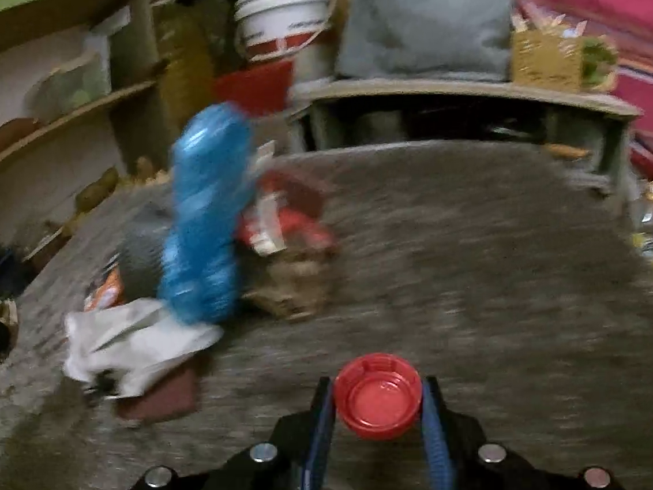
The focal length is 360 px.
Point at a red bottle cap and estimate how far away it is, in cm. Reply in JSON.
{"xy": [376, 395], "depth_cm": 11.3}
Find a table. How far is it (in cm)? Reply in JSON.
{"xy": [490, 272], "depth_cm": 23.0}
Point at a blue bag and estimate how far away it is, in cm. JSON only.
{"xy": [207, 214], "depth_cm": 16.9}
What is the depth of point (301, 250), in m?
0.21
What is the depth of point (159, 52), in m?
0.60
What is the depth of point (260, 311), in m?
0.23
